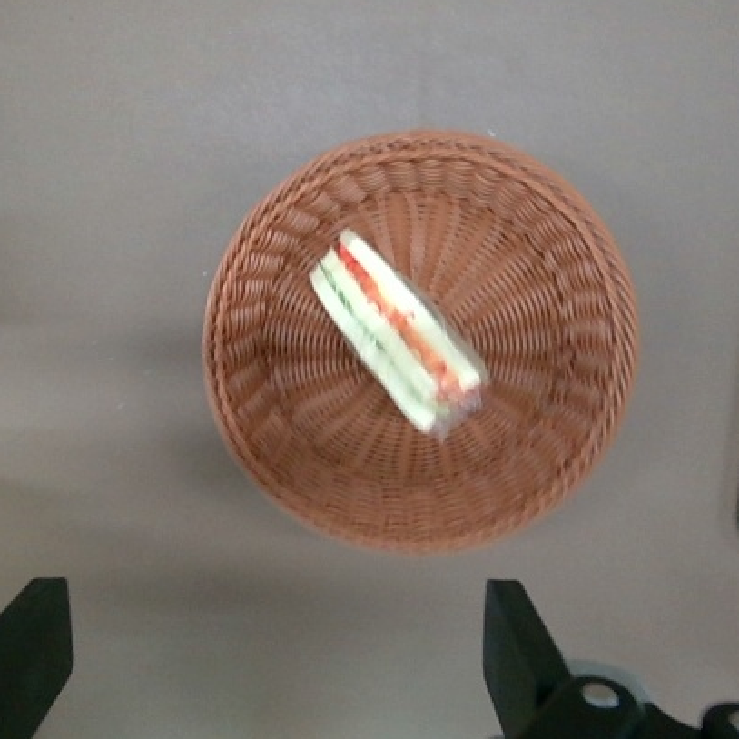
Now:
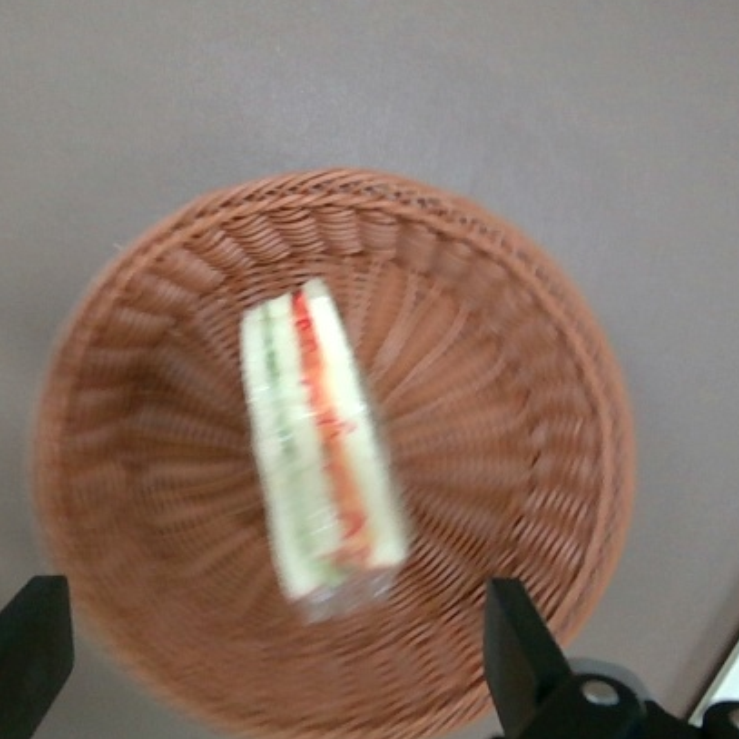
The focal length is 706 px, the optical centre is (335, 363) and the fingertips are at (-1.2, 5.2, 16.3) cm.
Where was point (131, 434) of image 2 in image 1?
[274, 392]
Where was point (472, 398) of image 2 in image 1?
[492, 256]
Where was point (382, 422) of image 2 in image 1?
[435, 302]
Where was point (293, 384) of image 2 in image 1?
[363, 305]
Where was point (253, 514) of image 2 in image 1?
[381, 405]
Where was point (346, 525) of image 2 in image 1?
[437, 374]
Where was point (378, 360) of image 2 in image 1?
[413, 263]
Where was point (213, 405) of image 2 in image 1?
[317, 347]
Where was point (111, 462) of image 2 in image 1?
[269, 415]
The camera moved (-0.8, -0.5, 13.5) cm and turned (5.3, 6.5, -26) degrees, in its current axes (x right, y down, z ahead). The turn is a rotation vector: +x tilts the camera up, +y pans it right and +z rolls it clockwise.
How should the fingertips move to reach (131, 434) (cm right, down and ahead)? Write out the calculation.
Match in image 1: (274, 392)
Lens distortion: small
With the camera's turn undone = (274, 392) rotated by (-5.3, -6.5, 26) degrees = (173, 408)
Disparity in x = 173 − 131 = 42 px
Pixels from centre = 173 − 335 = -162 px
Depth = (focal length × move right − pixels from centre × move ahead) ÷ disparity = (706 × (-0.8) − (-162) × 13.5) ÷ 42 = (-564.8 − (-2187)) ÷ 42 = 1622.2 ÷ 42 = 38.6 cm
Right of the camera = (x − centre x) × depth ÷ focal length = (131 − 335) × 38.6 ÷ 706 = -11.2 cm
Down from the camera = (y − centre y) × depth ÷ focal length = (434 − 363) × 38.6 ÷ 706 = 3.9 cm
From the fingertips = (right, down, depth) − fingertips = (-11.2, 3.9, 38.6) − (-1.2, 5.2, 16.3) = (-10.0, -1.3, 22.3) cm
Is that point where the fingertips would close? no
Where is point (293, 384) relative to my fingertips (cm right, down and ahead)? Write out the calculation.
Match in image 1: (363, 305)
Lens distortion: small, but the parallax is too slight for a reliable depth
Estimated depth ≈ 31.3 cm
Right of the camera = (x − centre x) × depth ÷ focal length = (293 − 335) × 31.3 ÷ 706 = -1.9 cm
Down from the camera = (y − centre y) × depth ÷ focal length = (384 − 363) × 31.3 ÷ 706 = 0.9 cm
From the fingertips = (right, down, depth) − fingertips = (-1.9, 0.9, 31.3) − (-1.2, 5.2, 16.3) = (-0.7, -4.3, 15.0) cm
Is that point where the fingertips would close? no
